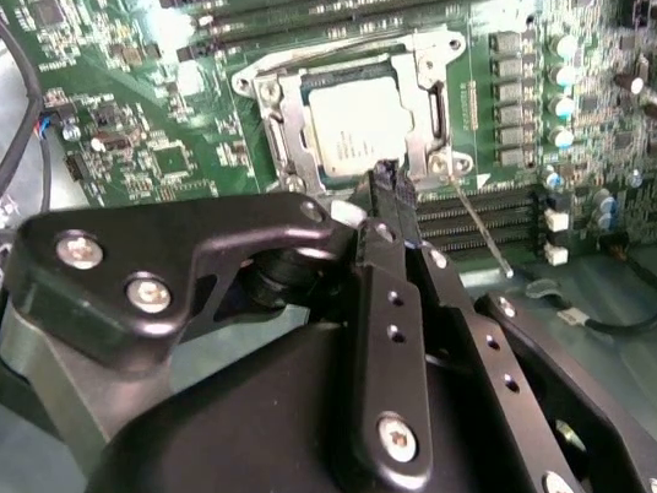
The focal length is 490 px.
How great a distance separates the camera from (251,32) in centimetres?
20.2

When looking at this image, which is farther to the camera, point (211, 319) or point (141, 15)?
point (141, 15)

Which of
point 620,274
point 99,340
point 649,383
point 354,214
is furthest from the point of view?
point 620,274

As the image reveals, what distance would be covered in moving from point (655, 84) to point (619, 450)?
18.6cm

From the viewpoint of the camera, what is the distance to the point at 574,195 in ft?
0.773

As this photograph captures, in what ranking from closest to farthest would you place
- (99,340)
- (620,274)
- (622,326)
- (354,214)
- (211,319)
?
(99,340) < (211,319) < (354,214) < (622,326) < (620,274)

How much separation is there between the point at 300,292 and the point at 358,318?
1.20 inches

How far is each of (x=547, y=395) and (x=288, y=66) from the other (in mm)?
166

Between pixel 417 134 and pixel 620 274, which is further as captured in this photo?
pixel 620 274

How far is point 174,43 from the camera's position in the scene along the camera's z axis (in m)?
0.208

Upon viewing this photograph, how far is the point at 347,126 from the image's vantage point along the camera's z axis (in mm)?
215

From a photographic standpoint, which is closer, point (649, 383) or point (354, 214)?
point (354, 214)

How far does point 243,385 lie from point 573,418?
0.069m

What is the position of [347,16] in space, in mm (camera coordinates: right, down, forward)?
(8, -96, 197)

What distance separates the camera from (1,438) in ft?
0.761

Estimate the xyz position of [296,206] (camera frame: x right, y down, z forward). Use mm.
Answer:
(-7, -9, 113)

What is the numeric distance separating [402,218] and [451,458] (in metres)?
0.079

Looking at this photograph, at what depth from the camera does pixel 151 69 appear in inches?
8.46

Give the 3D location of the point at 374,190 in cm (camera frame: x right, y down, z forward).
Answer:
(1.4, -1.7, 15.0)

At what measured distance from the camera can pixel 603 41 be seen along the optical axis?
0.197 metres

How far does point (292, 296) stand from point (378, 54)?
134mm

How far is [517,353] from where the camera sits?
0.353 ft

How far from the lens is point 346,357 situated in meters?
0.080
